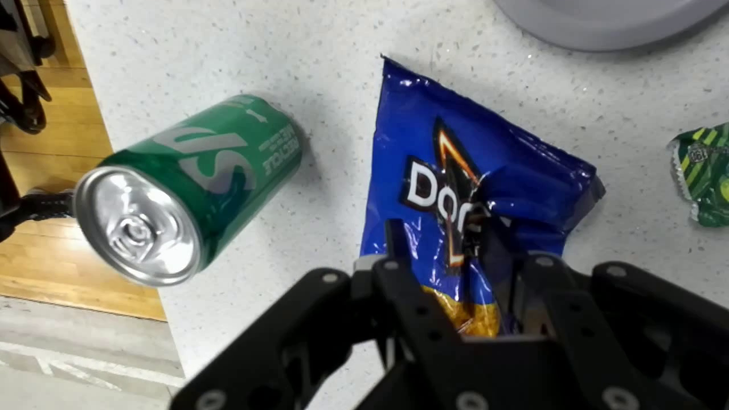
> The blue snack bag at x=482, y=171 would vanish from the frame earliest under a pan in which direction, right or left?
Left.
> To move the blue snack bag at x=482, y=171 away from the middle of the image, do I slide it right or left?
Right.
